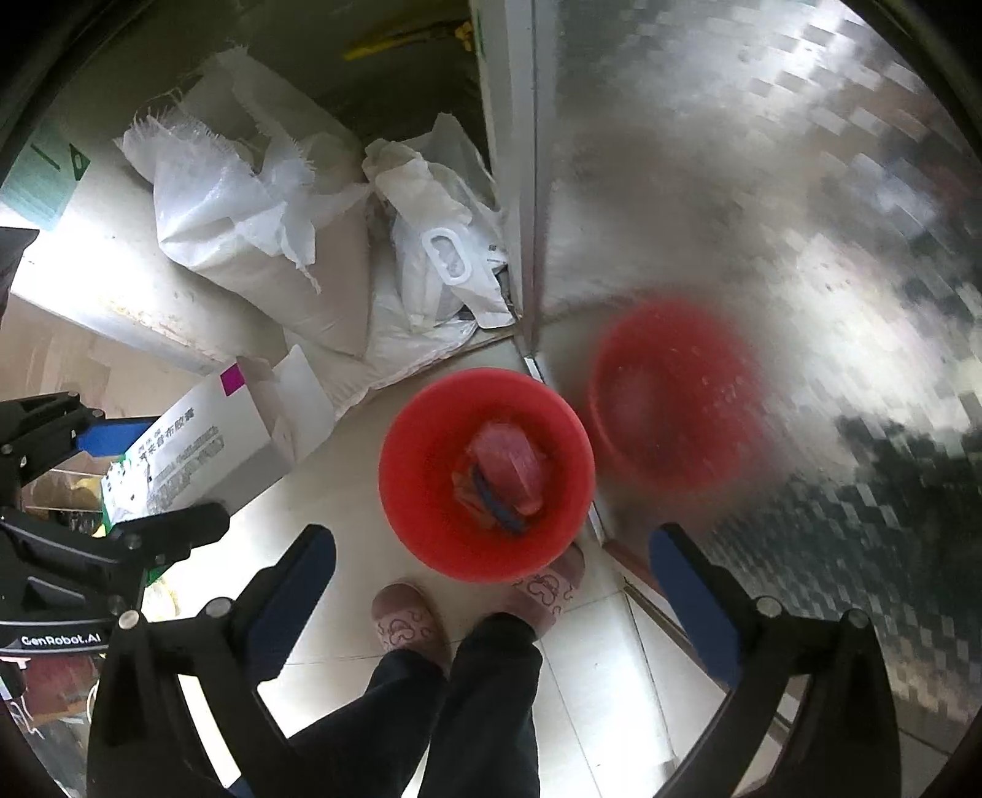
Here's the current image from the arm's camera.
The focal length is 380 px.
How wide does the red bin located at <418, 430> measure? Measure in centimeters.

21.6 centimeters

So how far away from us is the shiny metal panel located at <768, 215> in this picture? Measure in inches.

2.5 inches

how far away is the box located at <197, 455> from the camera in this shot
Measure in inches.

4.3 inches

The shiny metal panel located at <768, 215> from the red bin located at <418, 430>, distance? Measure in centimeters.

39.6 centimeters

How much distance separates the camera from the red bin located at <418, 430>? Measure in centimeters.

42.3 centimeters

